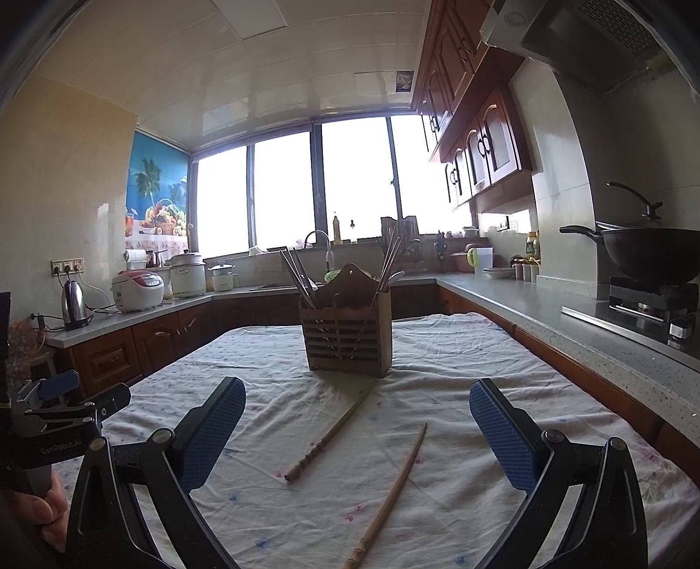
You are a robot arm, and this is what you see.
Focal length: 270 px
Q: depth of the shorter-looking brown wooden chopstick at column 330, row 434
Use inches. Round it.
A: ~11 in.
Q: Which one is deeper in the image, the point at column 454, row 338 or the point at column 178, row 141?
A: The point at column 178, row 141.
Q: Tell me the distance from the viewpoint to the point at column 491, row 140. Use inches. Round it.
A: ~41 in.
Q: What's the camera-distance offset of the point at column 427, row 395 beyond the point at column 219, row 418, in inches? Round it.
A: ~10 in.
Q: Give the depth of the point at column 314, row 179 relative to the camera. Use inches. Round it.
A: ~86 in.
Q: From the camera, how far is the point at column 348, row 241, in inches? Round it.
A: ~84 in.
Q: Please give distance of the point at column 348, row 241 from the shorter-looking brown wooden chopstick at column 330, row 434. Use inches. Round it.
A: ~78 in.
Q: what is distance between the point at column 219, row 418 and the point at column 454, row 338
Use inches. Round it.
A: ~21 in.
